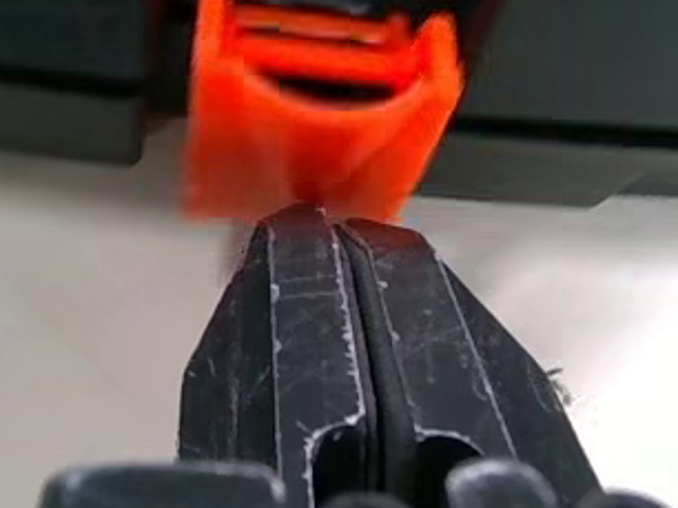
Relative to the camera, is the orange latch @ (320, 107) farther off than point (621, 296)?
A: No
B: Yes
A

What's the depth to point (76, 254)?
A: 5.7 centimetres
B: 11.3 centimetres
B

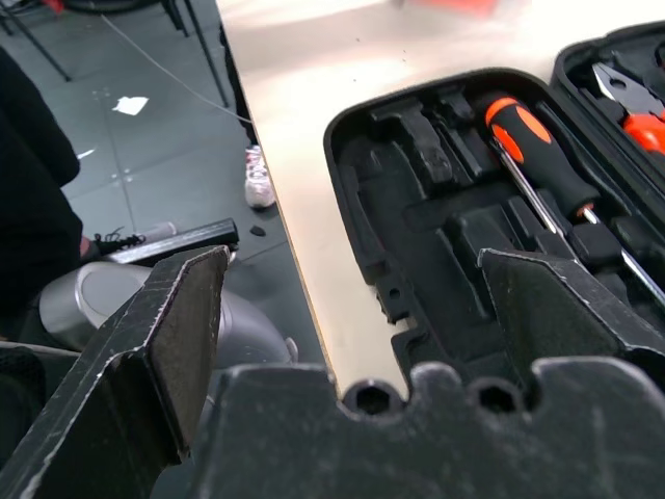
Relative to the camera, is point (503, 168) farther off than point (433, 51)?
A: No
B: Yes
A

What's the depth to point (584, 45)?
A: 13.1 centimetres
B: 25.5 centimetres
B

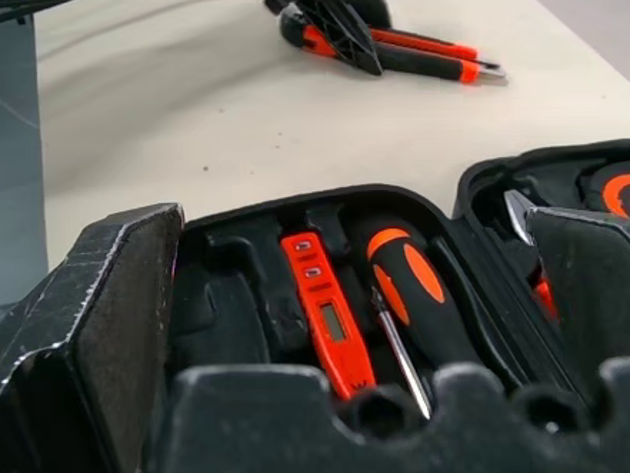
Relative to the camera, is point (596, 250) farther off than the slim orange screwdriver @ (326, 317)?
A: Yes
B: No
B

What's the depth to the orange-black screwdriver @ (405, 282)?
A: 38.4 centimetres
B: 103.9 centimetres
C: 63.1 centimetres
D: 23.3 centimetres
D

